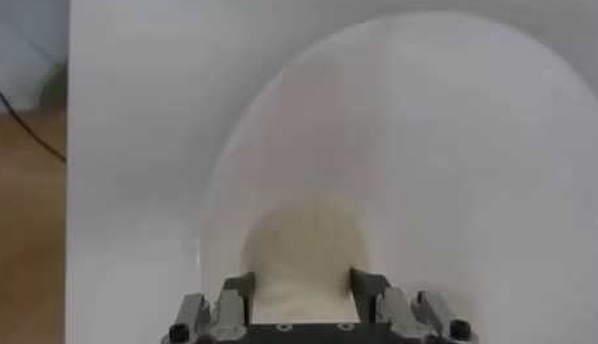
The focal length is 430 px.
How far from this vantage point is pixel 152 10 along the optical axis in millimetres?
274

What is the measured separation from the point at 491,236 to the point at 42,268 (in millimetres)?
1041

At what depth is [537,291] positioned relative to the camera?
1.111 ft

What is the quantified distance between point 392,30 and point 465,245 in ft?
0.54

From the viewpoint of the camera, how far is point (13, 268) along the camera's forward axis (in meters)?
0.99

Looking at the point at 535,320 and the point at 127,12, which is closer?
the point at 127,12

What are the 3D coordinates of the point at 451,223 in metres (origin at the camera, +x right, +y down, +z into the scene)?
(0.112, 0.038, 0.320)

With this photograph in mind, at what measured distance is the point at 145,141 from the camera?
0.912 ft

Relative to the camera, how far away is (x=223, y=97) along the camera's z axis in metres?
0.29

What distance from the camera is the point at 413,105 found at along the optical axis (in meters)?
0.30

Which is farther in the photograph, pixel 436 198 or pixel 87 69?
pixel 436 198

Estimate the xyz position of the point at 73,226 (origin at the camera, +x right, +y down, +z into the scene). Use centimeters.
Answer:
(-14.7, 3.6, 27.3)

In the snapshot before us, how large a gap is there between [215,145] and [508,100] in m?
0.21

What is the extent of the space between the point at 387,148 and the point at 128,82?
7.05 inches

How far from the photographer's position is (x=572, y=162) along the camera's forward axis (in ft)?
1.07

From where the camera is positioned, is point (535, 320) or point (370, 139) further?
point (535, 320)

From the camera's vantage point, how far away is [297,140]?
0.29 metres

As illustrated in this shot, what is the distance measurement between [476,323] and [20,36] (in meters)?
0.85

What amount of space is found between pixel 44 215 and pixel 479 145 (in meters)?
1.01

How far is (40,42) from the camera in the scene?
774 mm

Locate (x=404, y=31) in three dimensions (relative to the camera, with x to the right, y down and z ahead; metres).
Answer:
(0.069, -0.092, 0.287)
